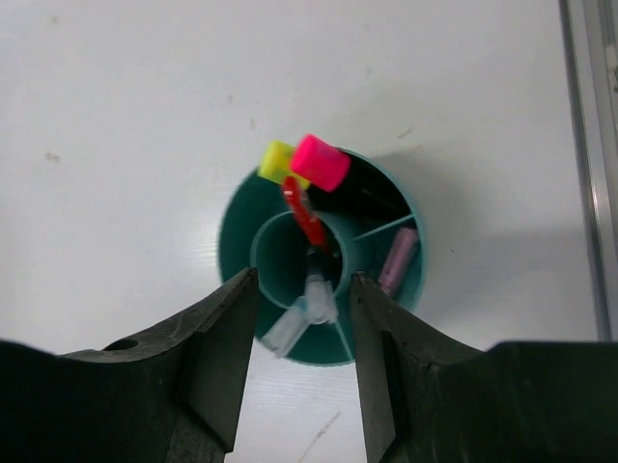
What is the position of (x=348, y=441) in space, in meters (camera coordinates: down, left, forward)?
(0.197, -0.028, 0.348)

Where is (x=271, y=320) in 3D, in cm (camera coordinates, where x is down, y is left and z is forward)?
(7.1, 3.5, 29.2)

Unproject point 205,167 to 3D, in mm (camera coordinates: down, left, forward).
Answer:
(-64, 116, 392)

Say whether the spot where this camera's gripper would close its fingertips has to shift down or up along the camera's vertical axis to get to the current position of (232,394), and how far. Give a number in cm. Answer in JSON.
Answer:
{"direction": "down", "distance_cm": 2.9}

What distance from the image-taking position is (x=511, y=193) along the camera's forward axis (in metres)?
0.297

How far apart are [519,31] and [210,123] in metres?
0.289

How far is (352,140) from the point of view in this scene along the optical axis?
0.339 m

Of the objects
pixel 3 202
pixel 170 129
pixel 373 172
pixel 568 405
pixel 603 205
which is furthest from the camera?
pixel 3 202

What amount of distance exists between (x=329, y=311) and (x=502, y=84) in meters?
0.235

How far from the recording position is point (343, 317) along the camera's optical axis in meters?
0.250

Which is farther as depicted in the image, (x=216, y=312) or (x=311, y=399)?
(x=311, y=399)

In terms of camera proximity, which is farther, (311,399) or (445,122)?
(311,399)

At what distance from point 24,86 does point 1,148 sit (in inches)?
3.51

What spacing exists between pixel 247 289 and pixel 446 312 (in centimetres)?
23.3

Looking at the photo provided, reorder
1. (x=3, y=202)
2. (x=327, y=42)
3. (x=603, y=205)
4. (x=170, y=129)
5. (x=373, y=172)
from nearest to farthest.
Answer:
(x=373, y=172) → (x=603, y=205) → (x=327, y=42) → (x=170, y=129) → (x=3, y=202)

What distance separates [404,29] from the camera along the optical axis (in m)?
0.322

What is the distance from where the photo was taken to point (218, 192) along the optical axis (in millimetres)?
387

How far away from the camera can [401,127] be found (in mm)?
324

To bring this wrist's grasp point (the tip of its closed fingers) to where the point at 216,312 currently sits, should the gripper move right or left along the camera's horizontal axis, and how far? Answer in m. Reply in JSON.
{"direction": "left", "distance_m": 0.020}

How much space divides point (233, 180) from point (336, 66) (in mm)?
148

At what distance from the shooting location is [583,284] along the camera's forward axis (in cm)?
28.2

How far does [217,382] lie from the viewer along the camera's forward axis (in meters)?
0.093

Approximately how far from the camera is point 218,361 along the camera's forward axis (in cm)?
9.4

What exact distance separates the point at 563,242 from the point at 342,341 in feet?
0.605

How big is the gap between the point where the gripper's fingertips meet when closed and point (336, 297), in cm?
7.9

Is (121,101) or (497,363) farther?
(121,101)

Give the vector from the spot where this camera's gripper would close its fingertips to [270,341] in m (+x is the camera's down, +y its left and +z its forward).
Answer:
(0.040, 0.019, 0.049)
